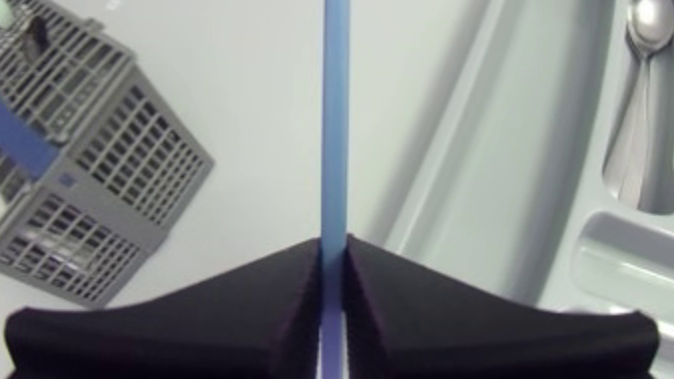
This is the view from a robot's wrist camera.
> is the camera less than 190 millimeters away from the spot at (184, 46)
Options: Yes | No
No
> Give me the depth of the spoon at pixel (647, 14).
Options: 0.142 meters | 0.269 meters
0.269 meters
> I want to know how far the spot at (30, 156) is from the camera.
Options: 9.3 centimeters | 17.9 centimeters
17.9 centimeters
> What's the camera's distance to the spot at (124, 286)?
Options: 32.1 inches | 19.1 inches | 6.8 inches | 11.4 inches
11.4 inches
